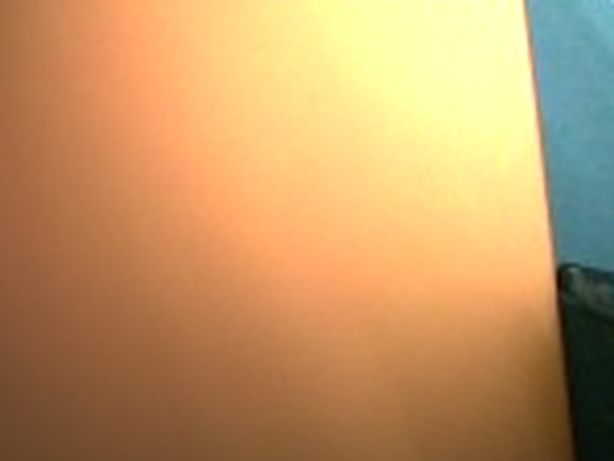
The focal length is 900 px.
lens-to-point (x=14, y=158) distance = 8.1 centimeters
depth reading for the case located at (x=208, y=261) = 8.2 centimeters
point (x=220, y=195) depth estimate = 8.4 centimeters
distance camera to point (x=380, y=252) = 8.6 centimeters
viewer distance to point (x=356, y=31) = 9.1 centimeters
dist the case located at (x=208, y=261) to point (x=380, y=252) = 1.6 centimeters
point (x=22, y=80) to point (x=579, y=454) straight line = 6.1 centimeters
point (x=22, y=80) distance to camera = 8.3 centimeters
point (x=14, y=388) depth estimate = 7.6 centimeters
